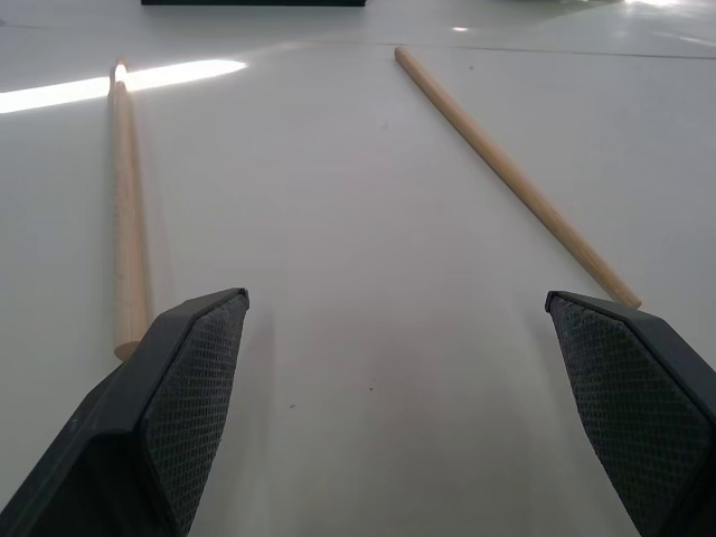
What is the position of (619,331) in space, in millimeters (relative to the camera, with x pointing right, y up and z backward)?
(45, -11, -75)

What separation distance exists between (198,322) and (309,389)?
0.05 metres

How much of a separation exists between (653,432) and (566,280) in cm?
8.6

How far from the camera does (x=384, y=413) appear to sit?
0.11 m

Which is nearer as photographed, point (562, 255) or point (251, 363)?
point (251, 363)

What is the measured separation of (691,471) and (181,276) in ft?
0.43

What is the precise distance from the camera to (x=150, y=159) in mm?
186

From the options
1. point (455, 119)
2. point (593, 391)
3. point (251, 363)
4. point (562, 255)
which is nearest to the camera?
point (593, 391)

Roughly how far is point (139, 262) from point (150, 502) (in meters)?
0.10

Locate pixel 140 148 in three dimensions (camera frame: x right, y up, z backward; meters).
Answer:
(-0.095, 0.054, -0.192)

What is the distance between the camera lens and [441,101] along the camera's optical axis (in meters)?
0.24

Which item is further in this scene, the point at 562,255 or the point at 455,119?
the point at 455,119

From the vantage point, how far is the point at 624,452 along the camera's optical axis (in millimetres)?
73

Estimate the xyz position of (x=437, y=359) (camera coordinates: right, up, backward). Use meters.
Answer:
(0.022, -0.024, -0.120)

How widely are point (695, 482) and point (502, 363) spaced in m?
0.06

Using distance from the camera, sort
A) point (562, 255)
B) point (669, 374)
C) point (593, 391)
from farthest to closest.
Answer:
1. point (562, 255)
2. point (593, 391)
3. point (669, 374)

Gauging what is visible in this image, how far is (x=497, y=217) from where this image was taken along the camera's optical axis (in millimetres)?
168

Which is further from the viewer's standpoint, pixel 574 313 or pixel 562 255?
pixel 562 255

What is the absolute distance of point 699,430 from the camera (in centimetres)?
6.0

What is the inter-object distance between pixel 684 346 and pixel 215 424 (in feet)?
0.26

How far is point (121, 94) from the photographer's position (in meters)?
0.22

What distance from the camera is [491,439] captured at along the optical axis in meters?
0.10

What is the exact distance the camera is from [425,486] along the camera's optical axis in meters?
0.10
